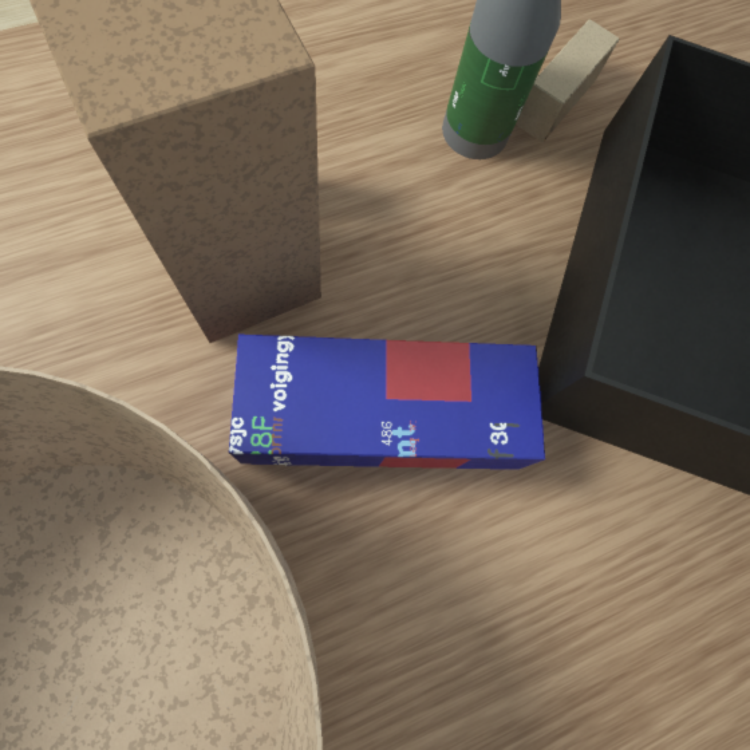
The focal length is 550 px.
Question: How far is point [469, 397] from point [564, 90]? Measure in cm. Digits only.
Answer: 22.0

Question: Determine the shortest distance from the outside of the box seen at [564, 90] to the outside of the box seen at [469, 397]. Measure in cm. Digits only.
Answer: 17.0

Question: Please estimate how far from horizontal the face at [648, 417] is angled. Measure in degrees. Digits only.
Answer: 90

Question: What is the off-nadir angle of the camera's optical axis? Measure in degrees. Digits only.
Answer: 17

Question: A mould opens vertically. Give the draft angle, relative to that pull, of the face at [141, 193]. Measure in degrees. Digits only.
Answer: 0

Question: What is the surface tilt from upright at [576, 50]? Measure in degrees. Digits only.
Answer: 90

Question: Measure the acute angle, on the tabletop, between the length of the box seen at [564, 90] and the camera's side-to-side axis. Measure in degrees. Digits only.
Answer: 52

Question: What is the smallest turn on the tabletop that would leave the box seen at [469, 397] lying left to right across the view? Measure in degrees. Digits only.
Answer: 1

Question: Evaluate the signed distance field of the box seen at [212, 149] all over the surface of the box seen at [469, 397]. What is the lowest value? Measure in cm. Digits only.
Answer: 1.9

